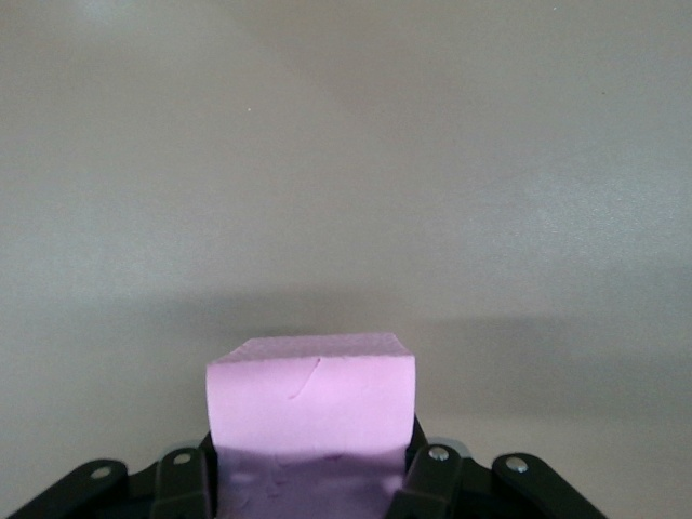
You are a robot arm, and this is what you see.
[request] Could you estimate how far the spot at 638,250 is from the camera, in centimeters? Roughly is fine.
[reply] 28 cm
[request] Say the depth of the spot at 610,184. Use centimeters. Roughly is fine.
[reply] 28 cm
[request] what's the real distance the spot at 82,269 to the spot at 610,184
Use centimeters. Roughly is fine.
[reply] 40 cm
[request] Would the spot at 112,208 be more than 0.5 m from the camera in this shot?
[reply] No
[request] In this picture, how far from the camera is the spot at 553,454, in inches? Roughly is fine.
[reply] 11 in
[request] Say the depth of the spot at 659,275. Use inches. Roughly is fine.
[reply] 11 in
